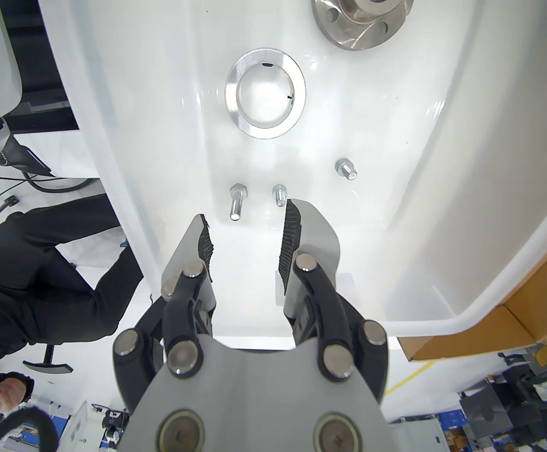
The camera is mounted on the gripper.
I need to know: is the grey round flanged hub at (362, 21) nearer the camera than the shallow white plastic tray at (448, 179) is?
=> Yes.
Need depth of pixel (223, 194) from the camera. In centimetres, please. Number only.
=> 18.1
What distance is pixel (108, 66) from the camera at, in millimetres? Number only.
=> 128
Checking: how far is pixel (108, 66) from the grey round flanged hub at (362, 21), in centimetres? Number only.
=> 15.6
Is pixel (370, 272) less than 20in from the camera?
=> Yes.
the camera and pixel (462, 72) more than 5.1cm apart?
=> Yes.
